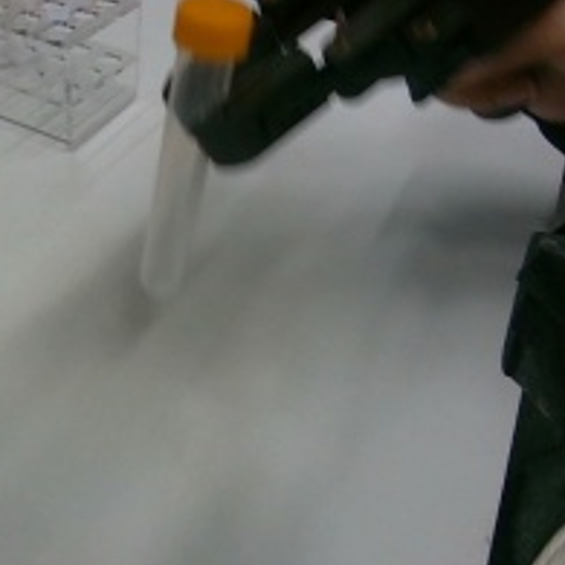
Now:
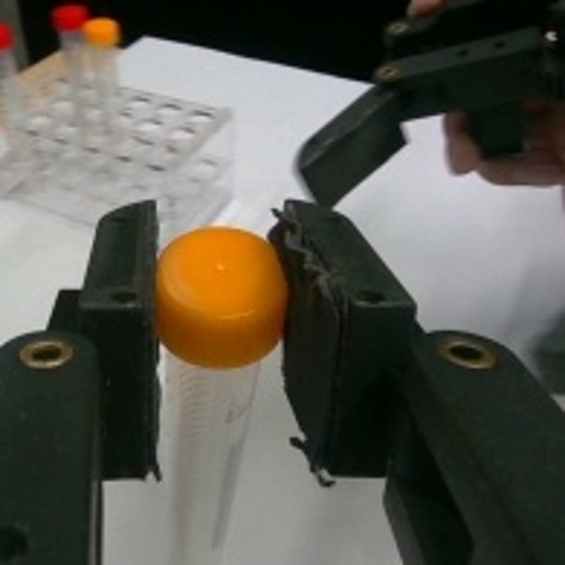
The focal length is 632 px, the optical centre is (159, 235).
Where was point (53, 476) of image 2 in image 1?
on the gripper
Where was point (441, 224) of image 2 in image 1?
[341, 137]
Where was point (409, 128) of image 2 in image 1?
[321, 52]
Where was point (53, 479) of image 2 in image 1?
on the gripper
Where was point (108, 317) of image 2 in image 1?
on the gripper
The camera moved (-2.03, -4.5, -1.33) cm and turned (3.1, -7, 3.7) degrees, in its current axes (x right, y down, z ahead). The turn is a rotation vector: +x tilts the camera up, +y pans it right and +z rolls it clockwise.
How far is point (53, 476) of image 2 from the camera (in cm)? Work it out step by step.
Match in image 1: it moves with the camera, so can't triangulate
Estimated depth ≈ 5.3 cm
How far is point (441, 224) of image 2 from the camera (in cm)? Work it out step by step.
Match in image 1: (341, 137)
Lens distortion: small
Without the rotation = (341, 137) rotated by (-3.1, 7, -3.7) degrees = (420, 154)
Disparity in y = 154 - 224 = -70 px
Pixels from centre = 154 - 235 = -81 px
Depth = (focal length * move down - pixels from centre * move ahead) / disparity = (632 * (-4.5) - (-81) * (-1.33)) / (-70) = (-2844 - 107.73) / (-70) = -2951.73 / (-70) = 42.2 cm
